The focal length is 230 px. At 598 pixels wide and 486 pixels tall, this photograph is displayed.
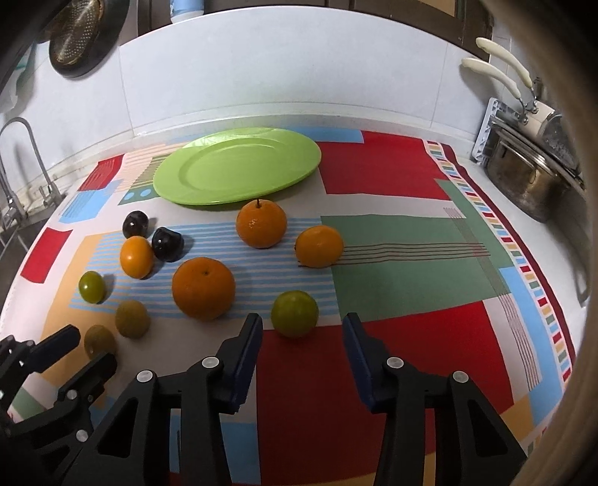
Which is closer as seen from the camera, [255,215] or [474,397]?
[474,397]

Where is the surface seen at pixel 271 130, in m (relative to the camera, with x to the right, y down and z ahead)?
(-0.049, -0.202, 0.325)

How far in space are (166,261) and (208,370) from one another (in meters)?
0.134

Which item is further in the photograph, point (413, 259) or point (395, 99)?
point (395, 99)

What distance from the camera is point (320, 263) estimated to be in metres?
0.162

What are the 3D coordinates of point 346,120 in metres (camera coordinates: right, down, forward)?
(0.075, -0.234, 0.338)

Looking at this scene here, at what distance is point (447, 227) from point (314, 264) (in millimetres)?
166

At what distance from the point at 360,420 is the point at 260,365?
6.8 centimetres

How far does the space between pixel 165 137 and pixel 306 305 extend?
1.305 ft

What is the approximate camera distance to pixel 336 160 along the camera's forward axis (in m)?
0.296

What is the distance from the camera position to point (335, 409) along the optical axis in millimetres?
108

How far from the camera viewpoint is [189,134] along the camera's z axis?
1.067 feet

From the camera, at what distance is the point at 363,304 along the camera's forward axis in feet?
0.506

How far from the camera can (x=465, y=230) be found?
0.707 feet

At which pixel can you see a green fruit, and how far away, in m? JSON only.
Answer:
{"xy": [295, 313], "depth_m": 0.125}

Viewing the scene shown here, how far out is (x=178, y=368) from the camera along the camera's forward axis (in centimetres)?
11.7

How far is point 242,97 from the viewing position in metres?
0.306
